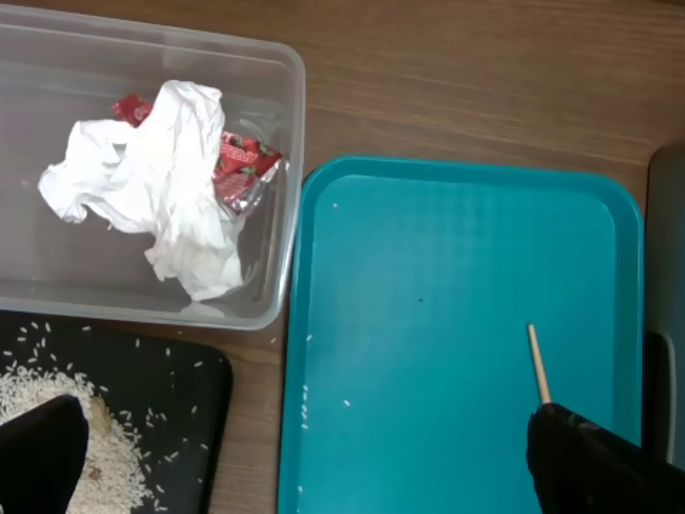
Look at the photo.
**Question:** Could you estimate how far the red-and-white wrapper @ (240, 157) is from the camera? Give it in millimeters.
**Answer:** Estimated at 359 mm.

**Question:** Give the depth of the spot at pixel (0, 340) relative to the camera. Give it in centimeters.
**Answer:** Roughly 35.0 cm.

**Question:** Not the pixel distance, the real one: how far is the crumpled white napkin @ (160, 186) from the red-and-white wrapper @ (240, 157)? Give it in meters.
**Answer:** Just about 0.065 m.

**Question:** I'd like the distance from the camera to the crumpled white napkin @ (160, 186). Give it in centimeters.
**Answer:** 33.5 cm.

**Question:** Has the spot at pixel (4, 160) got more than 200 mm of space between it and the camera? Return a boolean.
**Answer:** true

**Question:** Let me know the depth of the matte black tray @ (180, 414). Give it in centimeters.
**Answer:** 36.5 cm.

